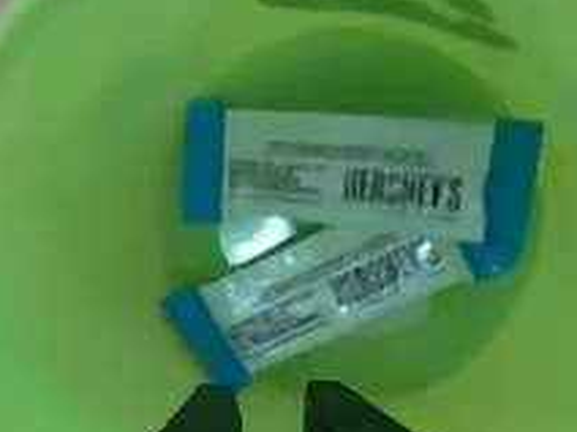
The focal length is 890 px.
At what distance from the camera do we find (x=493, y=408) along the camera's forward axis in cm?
23.1

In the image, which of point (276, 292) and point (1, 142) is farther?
point (276, 292)

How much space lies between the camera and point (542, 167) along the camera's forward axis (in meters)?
0.230

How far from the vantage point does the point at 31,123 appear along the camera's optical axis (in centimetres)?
17.3

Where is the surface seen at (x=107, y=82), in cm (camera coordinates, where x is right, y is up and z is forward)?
(-4.0, 2.9, 19.7)

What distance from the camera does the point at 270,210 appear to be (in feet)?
0.807

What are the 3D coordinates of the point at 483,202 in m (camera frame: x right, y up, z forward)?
(0.049, 0.003, 0.232)

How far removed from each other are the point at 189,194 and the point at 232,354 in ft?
0.157

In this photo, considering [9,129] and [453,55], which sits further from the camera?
[453,55]

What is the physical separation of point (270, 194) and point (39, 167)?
77 millimetres

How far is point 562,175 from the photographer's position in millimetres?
218

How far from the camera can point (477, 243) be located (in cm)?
23.4

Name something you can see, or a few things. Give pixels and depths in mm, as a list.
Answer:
- green cup (74, 313): 213 mm

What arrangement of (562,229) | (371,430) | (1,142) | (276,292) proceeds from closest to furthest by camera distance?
(371,430) < (1,142) < (562,229) < (276,292)

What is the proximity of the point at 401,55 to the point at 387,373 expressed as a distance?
0.296ft

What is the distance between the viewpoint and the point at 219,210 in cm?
25.2

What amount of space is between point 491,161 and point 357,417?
14.7 cm

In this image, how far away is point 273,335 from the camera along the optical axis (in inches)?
9.96
